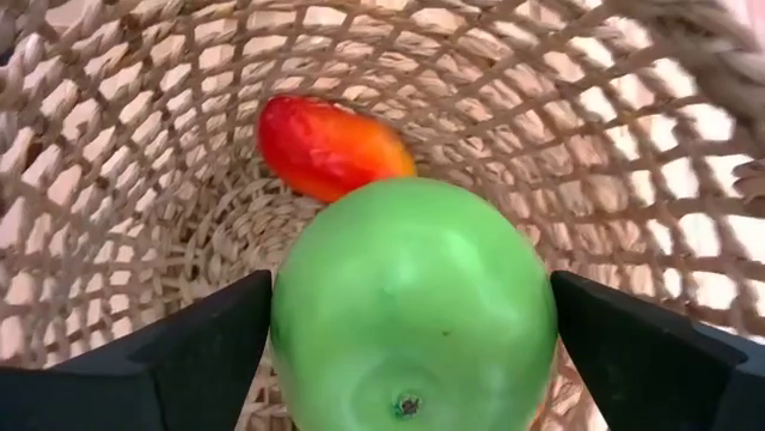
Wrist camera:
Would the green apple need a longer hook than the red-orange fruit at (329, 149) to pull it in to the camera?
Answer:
no
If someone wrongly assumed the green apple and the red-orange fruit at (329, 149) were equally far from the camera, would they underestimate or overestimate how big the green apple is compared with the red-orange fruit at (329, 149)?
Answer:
overestimate
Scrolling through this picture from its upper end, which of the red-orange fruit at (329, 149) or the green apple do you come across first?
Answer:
the red-orange fruit
